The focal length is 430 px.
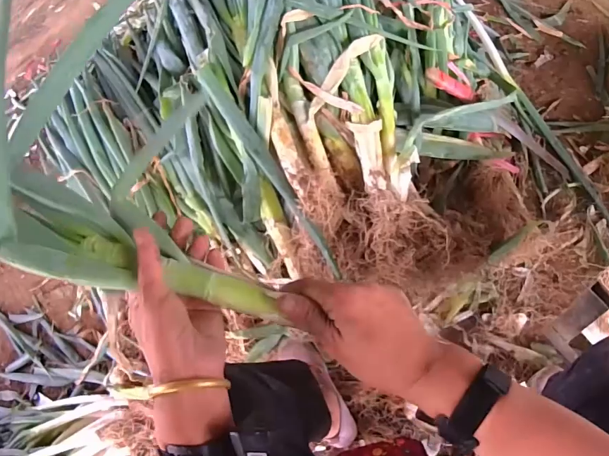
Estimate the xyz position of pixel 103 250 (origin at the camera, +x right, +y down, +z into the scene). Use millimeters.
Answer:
(-164, 13, 324)

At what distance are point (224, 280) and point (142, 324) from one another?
0.07 m

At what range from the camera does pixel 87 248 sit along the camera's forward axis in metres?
0.32

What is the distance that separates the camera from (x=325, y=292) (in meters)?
0.32

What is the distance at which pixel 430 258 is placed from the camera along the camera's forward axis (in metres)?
0.68

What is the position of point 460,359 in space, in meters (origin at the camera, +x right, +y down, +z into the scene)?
(0.109, 0.092, 0.281)

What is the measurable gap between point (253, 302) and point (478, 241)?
1.892 feet

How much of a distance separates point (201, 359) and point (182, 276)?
6.6cm

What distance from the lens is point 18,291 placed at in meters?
1.19

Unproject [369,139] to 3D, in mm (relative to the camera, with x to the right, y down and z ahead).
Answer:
(104, -148, 700)

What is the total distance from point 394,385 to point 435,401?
3.1 centimetres

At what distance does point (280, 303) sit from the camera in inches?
12.65

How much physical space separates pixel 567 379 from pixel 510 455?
0.27 m

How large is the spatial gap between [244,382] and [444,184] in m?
0.51

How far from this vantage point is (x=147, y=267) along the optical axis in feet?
1.00

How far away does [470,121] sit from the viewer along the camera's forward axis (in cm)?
74.2

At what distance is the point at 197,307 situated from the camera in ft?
1.15

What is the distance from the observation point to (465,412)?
25.7cm
